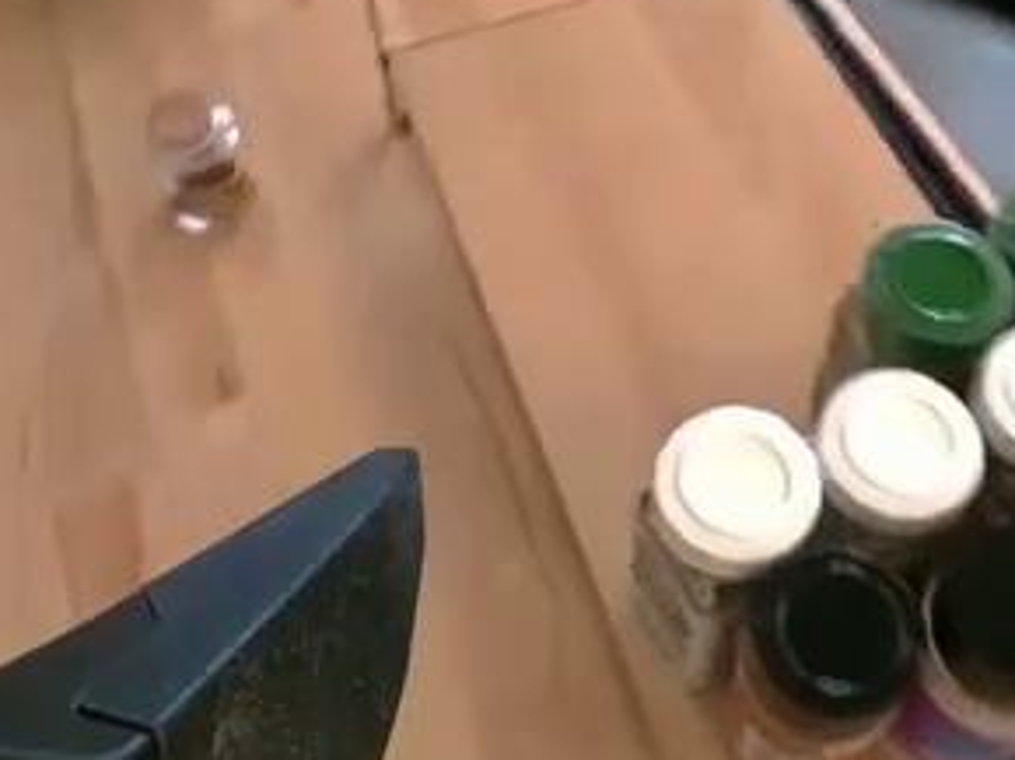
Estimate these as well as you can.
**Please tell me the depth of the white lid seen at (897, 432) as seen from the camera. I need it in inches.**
12.3 inches

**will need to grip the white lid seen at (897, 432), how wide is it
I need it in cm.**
4.4 centimetres

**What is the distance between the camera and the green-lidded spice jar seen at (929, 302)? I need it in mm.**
336 millimetres

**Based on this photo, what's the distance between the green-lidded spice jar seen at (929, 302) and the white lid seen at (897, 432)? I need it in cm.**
4.6 centimetres

